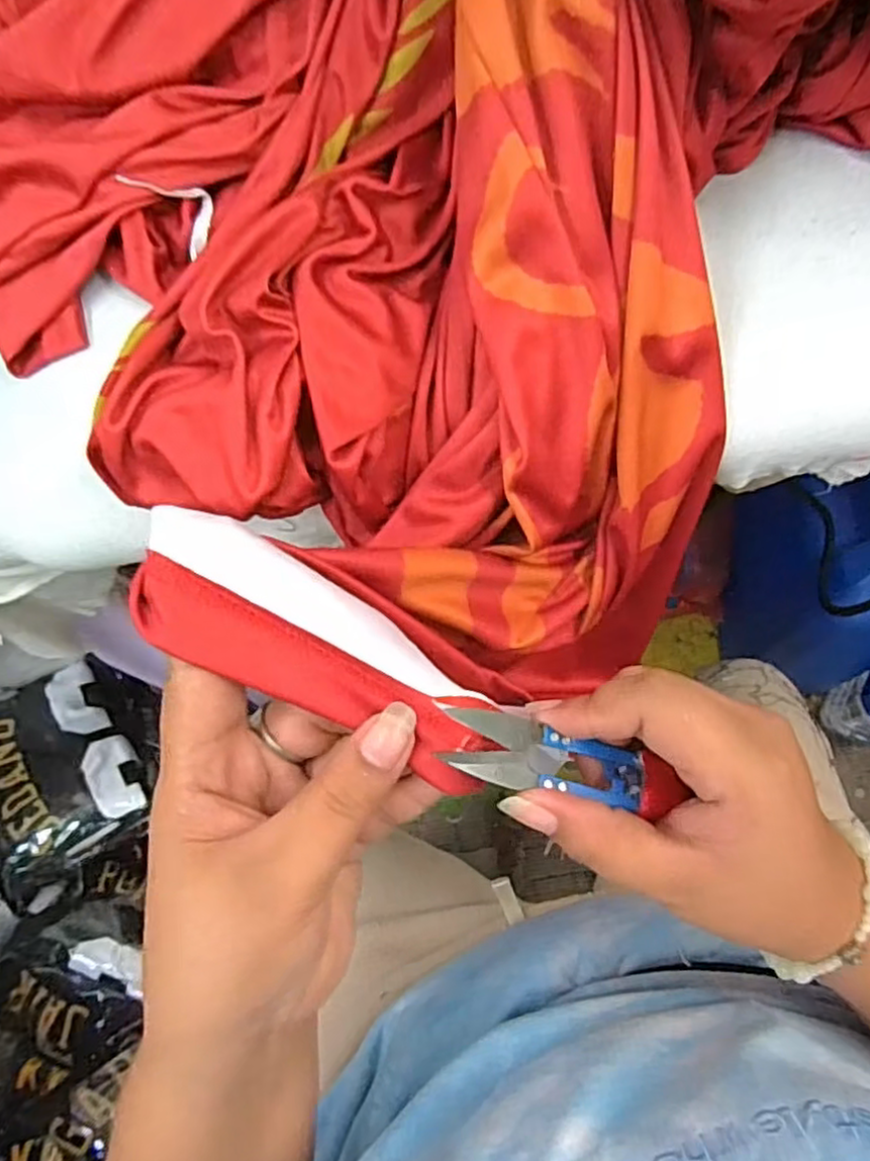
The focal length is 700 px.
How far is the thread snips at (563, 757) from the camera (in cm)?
23.5
